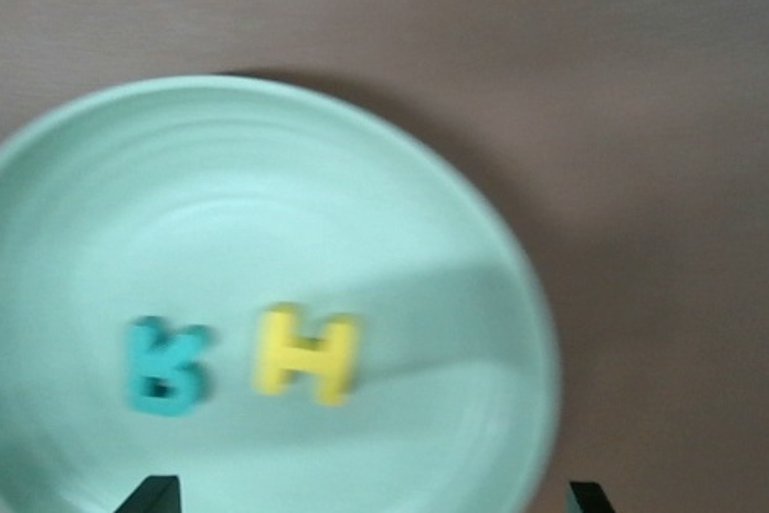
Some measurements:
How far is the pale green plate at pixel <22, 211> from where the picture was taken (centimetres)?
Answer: ~20.3 centimetres
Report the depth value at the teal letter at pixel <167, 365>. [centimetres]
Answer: ~22.2 centimetres
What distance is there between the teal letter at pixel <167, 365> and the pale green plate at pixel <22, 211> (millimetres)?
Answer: ~67 millimetres
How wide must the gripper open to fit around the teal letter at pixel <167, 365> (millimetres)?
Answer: ~26 millimetres
